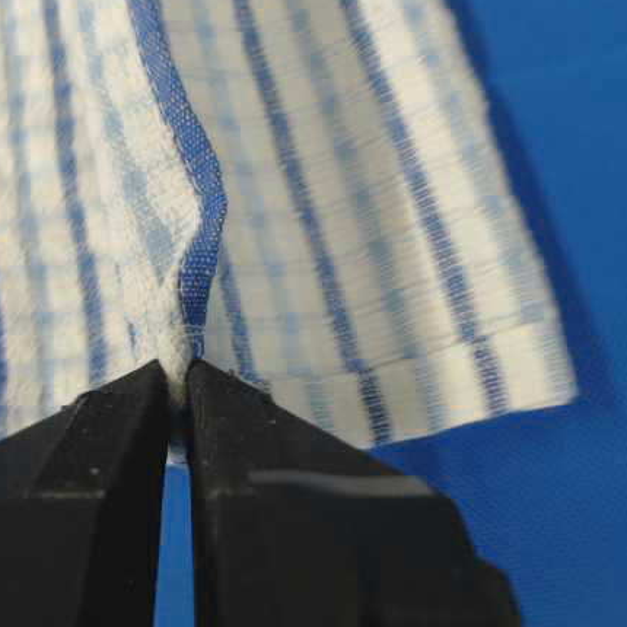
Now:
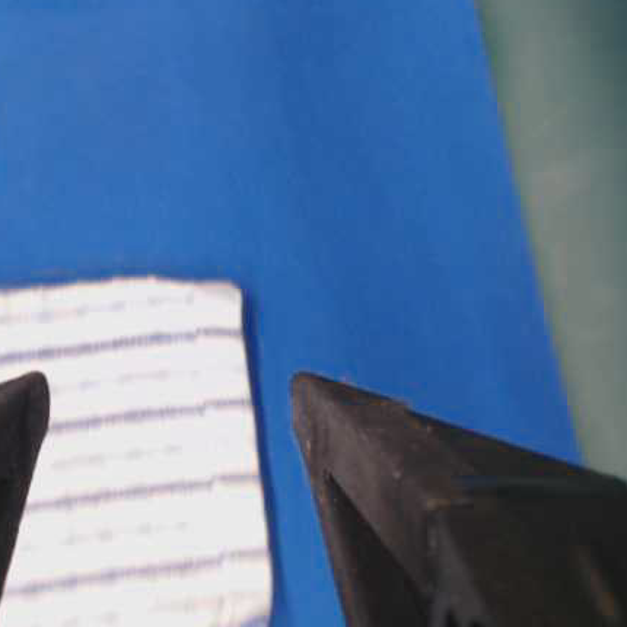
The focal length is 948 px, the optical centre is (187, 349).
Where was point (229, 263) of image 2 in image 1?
out of view
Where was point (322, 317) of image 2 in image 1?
out of view
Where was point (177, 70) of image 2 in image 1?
out of view
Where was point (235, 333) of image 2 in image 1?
out of view
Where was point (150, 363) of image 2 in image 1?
out of view
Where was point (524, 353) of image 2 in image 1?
out of view
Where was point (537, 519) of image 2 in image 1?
on the gripper
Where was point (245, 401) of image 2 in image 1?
out of view
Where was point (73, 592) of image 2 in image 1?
out of view
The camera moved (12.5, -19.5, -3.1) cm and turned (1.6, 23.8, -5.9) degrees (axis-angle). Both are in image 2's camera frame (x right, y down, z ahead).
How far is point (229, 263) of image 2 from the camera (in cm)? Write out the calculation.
In image 1: out of view, so can't triangulate
Depth by eye ≈ 36.0 cm
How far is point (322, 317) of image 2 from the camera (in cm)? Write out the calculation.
In image 1: out of view, so can't triangulate
Depth by eye ≈ 36.1 cm
